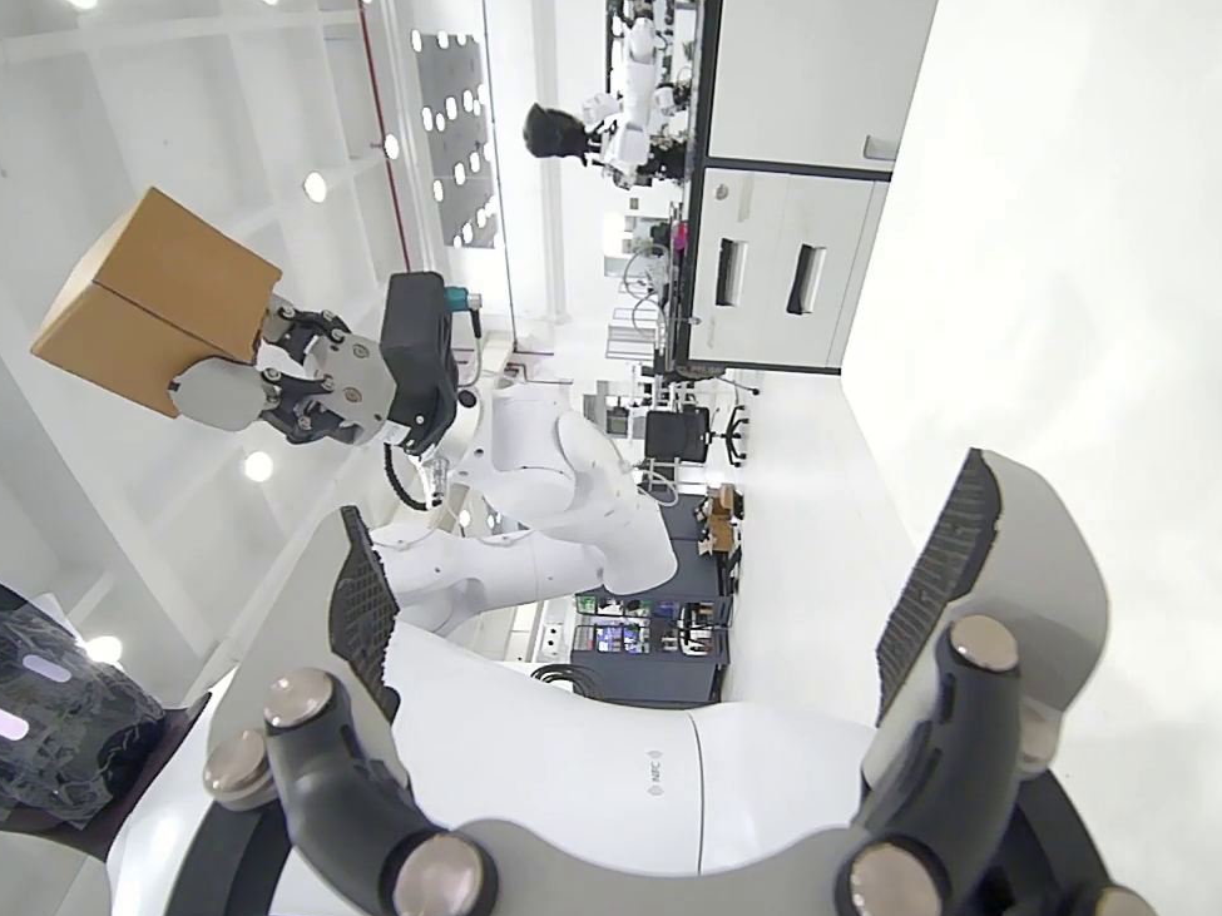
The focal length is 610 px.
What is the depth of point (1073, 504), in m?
0.36
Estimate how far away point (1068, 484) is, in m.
0.37
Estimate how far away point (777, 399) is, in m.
3.88
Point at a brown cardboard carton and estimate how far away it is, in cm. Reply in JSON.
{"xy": [161, 295], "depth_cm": 32.1}
